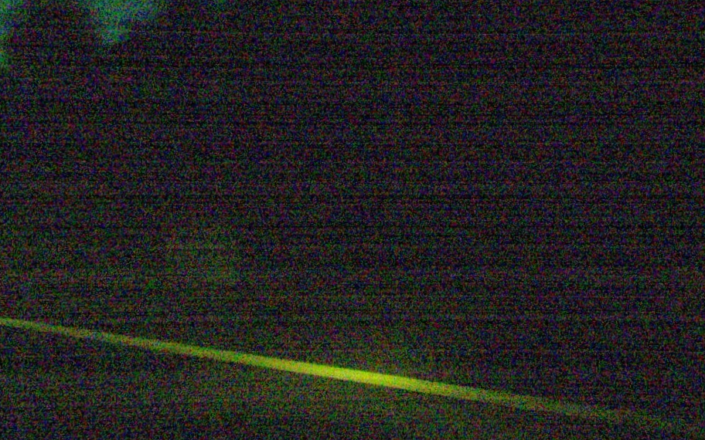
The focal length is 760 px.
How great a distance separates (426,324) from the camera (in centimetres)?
876

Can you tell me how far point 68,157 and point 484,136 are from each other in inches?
583

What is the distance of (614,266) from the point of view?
1159 centimetres

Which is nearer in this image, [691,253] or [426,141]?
[691,253]

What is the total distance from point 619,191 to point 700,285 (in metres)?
4.71

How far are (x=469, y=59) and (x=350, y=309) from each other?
10.9 metres

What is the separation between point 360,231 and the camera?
16376 millimetres

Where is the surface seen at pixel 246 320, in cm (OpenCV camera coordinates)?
(-124, 115, 935)

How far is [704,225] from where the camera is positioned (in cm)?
1211

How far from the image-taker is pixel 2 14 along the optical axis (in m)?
33.1

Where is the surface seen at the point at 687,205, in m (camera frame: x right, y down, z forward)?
(5.93, -0.23, 12.86)

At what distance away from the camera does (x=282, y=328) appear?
345 inches

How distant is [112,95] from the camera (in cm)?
3405

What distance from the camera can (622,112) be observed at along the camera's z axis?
1739 cm

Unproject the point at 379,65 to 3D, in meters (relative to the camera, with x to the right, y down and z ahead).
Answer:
(0.71, -3.74, 18.99)

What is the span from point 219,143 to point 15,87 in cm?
1251

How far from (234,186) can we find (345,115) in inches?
193

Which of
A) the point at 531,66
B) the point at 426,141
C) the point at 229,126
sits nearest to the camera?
the point at 531,66

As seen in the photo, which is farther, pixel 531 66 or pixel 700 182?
pixel 531 66

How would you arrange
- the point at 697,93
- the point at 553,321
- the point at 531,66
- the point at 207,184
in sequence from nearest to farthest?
the point at 553,321 → the point at 697,93 → the point at 531,66 → the point at 207,184

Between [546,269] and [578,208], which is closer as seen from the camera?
[546,269]

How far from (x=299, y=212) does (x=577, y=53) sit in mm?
8035

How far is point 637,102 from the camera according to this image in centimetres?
1722
